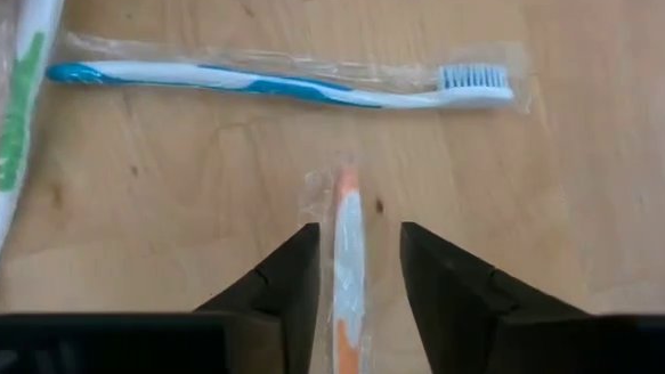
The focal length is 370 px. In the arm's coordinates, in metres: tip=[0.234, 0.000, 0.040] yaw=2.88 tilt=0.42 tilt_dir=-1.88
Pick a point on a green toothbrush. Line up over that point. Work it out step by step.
Green toothbrush: pixel (5, 138)
Going straight down, the gripper lands at: (347, 225)
Error right in the picture ≈ -0.132 m
Error up in the picture ≈ 0.034 m
Picture right, in the arm's axes = (cos(yaw), sin(yaw)) = (cos(2.88), sin(2.88)) = (-0.966, 0.259)
Picture up, in the arm's axes = (-sin(yaw), cos(yaw)) = (-0.259, -0.966)
Move = error right · picture right + error up · picture up = -0.132 · (-0.966, 0.259) + 0.034 · (-0.259, -0.966) = (0.119, -0.067) m
Target = tip + move = (0.234, 0.000) + (0.119, -0.067) = (0.353, -0.067) m
Distance to move = √(0.119² + (-0.067)²) = 0.137 m
Already lined up (within 0.02 m)? 0.137 ≥ 0.02, so no
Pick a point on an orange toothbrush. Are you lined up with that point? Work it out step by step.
Orange toothbrush: pixel (349, 241)
Going straight down, the gripper lands at: (347, 225)
Error right in the picture ≈ 0.002 m
Error up in the picture ≈ -0.007 m
Picture right, in the arm's axes = (cos(yaw), sin(yaw)) = (cos(2.88), sin(2.88)) = (-0.966, 0.259)
Picture up, in the arm's axes = (-sin(yaw), cos(yaw)) = (-0.259, -0.966)
Move = error right · picture right + error up · picture up = 0.002 · (-0.966, 0.259) + (-0.007) · (-0.259, -0.966) = (0.000, 0.007) m
Target = tip + move = (0.234, 0.000) + (0.000, 0.007) = (0.234, 0.007) m
Distance to move = √(0.000² + 0.007²) = 0.007 m
Lined up (within 0.02 m)? 0.007 < 0.02, so yes
